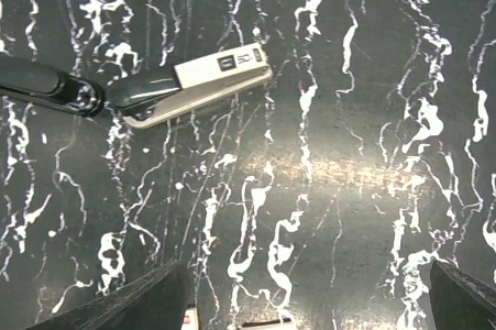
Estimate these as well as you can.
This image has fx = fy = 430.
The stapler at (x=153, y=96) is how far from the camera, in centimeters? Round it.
38 cm
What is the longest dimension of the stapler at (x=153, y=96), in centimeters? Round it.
14 cm
